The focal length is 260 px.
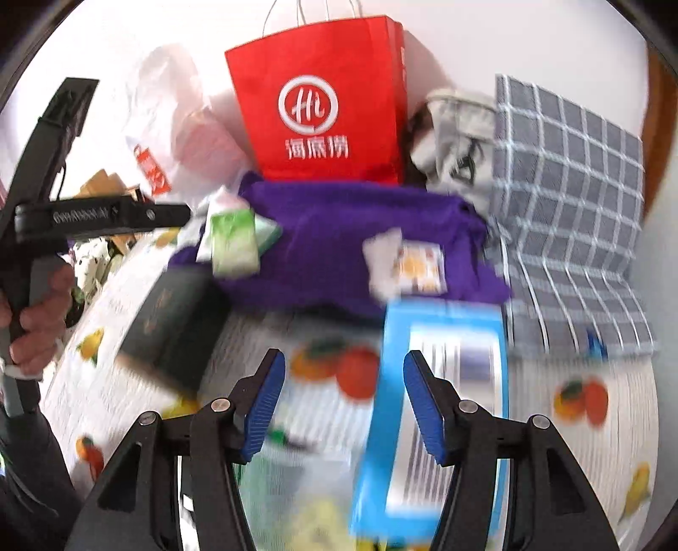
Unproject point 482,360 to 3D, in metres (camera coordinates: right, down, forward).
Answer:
(0.089, 0.046, 0.147)

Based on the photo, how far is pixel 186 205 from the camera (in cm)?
15.9

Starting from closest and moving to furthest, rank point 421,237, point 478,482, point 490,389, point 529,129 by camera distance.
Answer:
point 478,482, point 490,389, point 529,129, point 421,237

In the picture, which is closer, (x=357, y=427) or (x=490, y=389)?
(x=490, y=389)

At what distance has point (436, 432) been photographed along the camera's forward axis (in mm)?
69

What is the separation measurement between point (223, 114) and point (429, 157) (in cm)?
39.9

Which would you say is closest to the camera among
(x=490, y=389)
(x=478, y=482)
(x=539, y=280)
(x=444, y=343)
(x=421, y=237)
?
(x=478, y=482)

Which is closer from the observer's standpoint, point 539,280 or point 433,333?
point 433,333

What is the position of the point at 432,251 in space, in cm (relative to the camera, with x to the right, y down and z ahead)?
(9.8, -4.2, 27.9)

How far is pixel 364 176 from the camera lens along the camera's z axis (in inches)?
13.59

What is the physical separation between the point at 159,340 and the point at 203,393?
2.71 inches

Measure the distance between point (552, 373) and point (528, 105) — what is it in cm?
27.3

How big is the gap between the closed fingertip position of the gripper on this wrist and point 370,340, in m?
0.11

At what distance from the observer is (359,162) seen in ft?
1.08

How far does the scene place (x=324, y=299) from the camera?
0.21 meters

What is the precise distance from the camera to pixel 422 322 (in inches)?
6.70

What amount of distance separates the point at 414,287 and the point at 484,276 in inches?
2.80

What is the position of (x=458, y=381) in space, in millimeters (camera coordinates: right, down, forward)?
(69, 56, 142)

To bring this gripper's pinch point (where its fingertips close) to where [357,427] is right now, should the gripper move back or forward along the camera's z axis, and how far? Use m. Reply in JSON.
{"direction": "forward", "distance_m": 0.056}

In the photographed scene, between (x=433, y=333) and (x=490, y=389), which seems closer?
(x=490, y=389)

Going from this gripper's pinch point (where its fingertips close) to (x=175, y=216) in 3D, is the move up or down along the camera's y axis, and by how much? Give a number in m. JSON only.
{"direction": "up", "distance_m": 0.088}

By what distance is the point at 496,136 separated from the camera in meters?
0.21

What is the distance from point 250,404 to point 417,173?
0.39 metres

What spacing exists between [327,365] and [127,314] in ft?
1.04

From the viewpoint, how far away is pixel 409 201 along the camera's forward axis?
0.33 metres

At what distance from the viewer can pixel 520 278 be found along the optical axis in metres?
0.23

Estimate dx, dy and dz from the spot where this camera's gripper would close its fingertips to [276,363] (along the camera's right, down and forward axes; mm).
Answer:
(-29, -5, -26)
